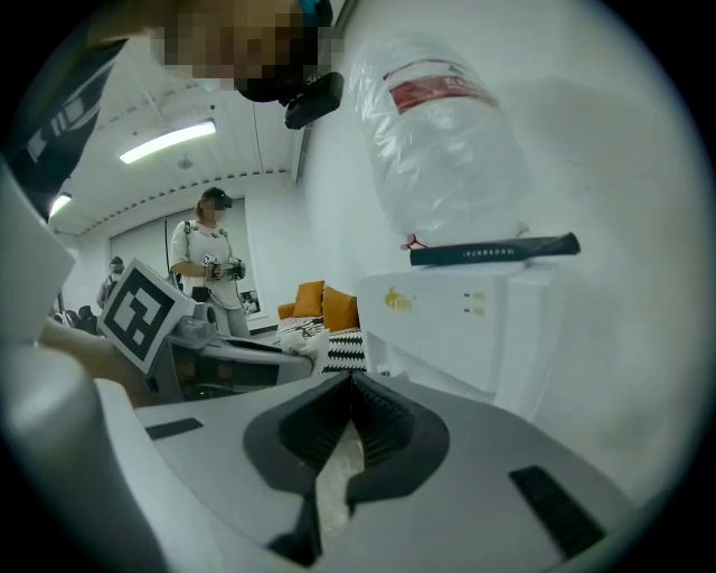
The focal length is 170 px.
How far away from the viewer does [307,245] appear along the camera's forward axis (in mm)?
2694

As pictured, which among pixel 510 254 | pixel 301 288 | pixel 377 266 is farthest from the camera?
pixel 301 288

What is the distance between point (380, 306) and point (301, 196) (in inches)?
119.81

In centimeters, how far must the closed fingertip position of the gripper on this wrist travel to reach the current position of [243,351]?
8.8

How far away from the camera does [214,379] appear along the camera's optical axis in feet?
0.327

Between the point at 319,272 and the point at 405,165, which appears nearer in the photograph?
the point at 405,165

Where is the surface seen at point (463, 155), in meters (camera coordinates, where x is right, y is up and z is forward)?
(0.124, 0.156, 0.148)

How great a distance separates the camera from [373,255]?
945 mm

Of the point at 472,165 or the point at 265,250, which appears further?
the point at 265,250

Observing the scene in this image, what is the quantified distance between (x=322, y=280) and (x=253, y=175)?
2.317 m

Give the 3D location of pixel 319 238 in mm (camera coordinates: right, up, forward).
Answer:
(-470, 605, 2005)

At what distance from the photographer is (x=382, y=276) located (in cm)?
23.2

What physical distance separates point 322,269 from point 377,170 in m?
1.908

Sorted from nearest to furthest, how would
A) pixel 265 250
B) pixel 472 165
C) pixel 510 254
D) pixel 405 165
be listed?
1. pixel 510 254
2. pixel 472 165
3. pixel 405 165
4. pixel 265 250

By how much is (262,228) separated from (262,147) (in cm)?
125.2

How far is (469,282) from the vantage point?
120 millimetres

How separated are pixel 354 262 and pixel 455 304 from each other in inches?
42.68

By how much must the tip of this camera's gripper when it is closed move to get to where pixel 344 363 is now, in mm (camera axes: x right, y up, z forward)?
(-49, -256, 552)

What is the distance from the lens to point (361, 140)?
77.7 centimetres

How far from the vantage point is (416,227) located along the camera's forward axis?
0.705 feet

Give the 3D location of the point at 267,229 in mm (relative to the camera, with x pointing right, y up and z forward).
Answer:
(-1475, 956, 2511)

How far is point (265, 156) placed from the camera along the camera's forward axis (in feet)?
6.510

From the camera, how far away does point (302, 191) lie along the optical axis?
2.561 meters

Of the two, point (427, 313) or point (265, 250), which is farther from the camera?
point (265, 250)

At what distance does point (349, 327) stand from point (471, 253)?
86.6 cm

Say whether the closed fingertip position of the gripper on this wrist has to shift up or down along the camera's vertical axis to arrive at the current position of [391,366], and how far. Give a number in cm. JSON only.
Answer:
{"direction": "down", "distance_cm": 9.8}

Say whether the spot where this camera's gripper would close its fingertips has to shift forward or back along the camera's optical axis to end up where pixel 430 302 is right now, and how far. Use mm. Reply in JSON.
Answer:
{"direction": "forward", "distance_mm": 54}
